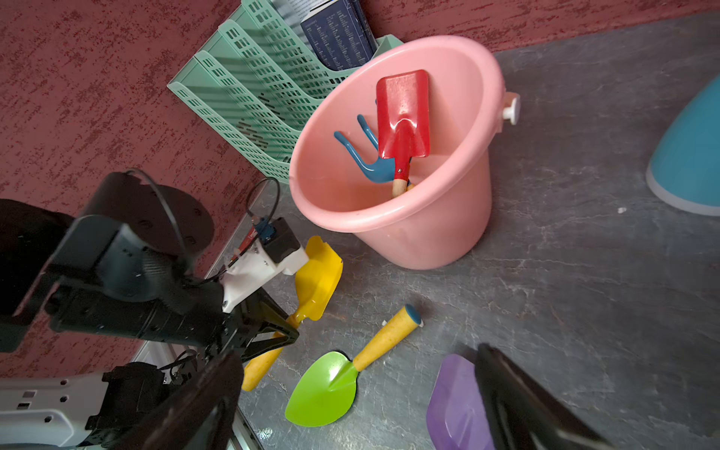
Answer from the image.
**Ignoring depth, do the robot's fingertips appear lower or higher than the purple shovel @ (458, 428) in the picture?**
higher

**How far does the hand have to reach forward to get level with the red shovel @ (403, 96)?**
26.7 centimeters

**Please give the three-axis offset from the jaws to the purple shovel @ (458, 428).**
right 10.1 centimeters / down 19.4 centimeters / forward 7.5 centimeters

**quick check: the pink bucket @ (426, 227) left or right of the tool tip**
right

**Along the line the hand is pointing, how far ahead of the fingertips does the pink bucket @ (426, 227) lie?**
13.8 centimeters

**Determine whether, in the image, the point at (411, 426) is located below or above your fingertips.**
below

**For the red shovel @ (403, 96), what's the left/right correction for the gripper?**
right 5.5 centimeters

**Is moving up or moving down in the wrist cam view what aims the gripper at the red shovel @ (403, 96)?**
up

